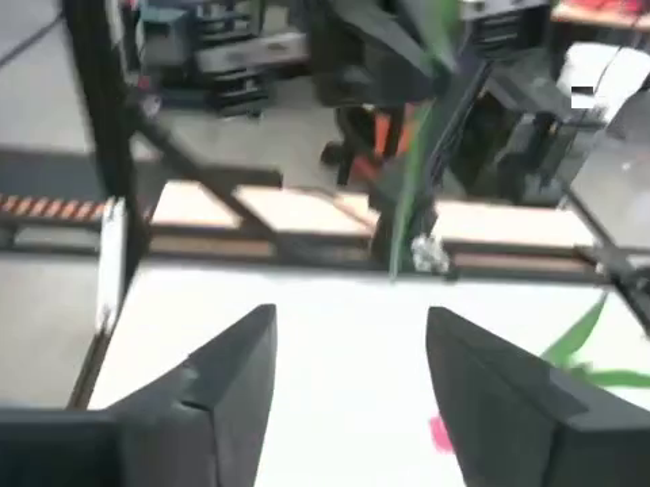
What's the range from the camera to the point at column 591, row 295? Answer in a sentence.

Relative to the camera, the point at column 591, row 295 sits at a depth of 26.0 inches.

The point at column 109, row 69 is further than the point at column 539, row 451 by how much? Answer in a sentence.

With the point at column 539, row 451 set to zero depth, the point at column 109, row 69 sits at 13.7 inches.

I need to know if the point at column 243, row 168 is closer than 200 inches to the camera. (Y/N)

Y.

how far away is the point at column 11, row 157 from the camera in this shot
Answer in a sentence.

The distance between the lens and the point at column 11, row 157 is 81.8 inches.

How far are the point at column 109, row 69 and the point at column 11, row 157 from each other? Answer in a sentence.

The estimated distance from the point at column 11, row 157 to the point at column 109, row 69 is 84.6 inches.

